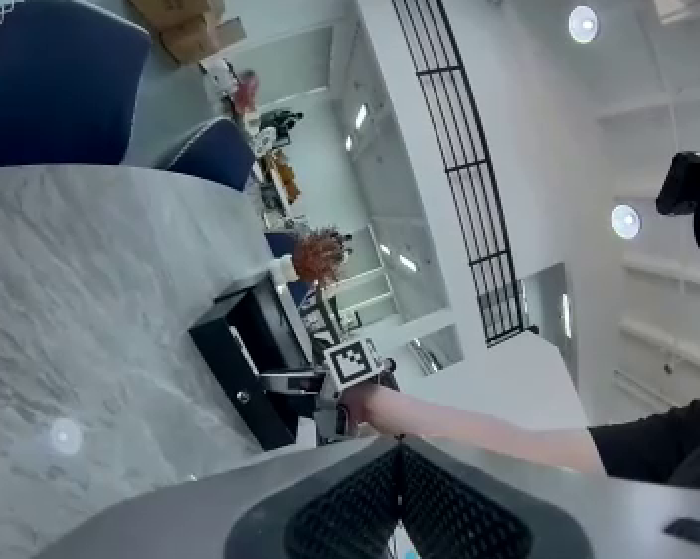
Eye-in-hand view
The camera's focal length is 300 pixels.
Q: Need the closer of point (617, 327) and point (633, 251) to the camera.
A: Point (633, 251)
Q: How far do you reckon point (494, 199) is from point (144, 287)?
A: 4.57 meters
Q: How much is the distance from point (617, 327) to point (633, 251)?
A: 1.67 meters
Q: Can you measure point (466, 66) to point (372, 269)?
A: 4.07 meters
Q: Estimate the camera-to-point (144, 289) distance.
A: 0.33 meters
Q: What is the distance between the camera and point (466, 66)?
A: 3.56 meters
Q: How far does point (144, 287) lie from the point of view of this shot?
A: 0.33 meters
